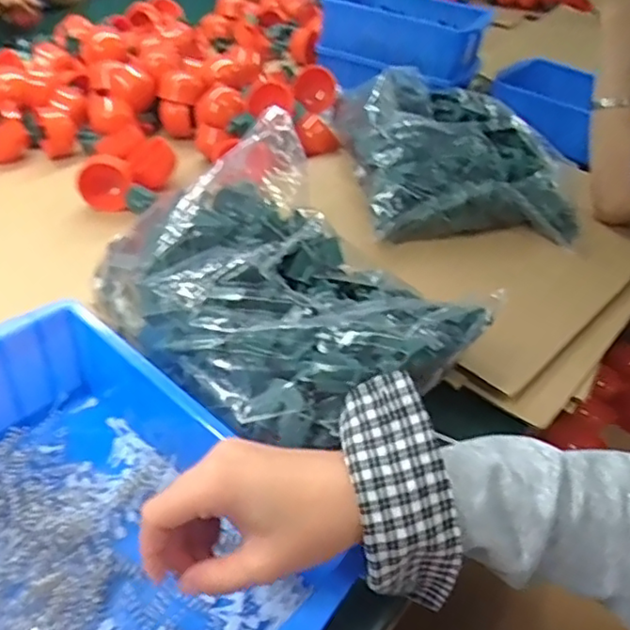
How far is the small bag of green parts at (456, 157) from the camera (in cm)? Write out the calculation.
Edges: (353, 162), (569, 163)
True span ≈ 26.8 cm
Span in pixels = √((569 − 353)² + (163 − 162)²) = 216 px
Focal length ≈ 620 px
Distance = focal length × true span / span in pixels = 620 × 26.8 / 216 = 76.9 cm
